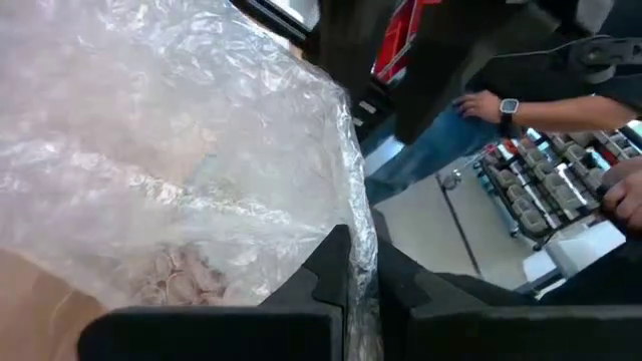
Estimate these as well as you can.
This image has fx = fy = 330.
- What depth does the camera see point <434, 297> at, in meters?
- 0.060 m
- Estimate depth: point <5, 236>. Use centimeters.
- 15.6 cm
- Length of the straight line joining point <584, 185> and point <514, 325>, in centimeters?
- 454.1 cm
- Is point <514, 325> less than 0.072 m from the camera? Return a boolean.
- true
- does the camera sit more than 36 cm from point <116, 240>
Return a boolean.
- false
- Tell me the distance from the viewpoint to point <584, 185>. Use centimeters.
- 355.9 cm
